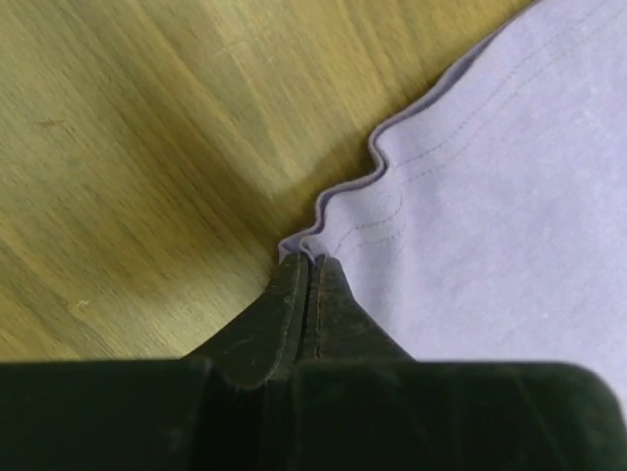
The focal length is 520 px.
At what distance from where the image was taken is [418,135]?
15.6cm

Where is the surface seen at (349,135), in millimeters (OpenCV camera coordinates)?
(11, -30, 153)

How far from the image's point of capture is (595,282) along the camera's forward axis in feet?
0.66

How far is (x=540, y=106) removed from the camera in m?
0.17

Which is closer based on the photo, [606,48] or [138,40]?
[138,40]

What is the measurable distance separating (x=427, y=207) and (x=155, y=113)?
0.285 feet

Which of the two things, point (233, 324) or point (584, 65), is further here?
point (584, 65)

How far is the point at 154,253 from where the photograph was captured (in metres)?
0.15

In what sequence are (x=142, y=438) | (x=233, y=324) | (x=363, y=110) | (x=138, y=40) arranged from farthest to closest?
(x=363, y=110) → (x=138, y=40) → (x=233, y=324) → (x=142, y=438)

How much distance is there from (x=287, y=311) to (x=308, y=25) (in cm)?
8.2

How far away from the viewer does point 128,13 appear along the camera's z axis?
0.13m

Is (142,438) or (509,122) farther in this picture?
(509,122)

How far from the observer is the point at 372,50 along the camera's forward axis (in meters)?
0.15

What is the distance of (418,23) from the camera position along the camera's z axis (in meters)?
0.15

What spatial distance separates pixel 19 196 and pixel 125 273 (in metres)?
0.03

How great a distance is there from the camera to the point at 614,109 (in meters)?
0.18

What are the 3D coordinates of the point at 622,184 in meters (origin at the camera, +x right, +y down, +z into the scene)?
(0.116, -0.019, 0.188)

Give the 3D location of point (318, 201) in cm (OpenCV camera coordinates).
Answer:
(0.2, -1.0, 15.4)

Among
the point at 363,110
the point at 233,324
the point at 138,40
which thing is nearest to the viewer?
the point at 233,324

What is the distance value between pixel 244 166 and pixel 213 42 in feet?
0.11

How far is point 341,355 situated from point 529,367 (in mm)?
47

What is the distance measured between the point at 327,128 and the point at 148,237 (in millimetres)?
60

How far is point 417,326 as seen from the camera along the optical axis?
0.18 metres
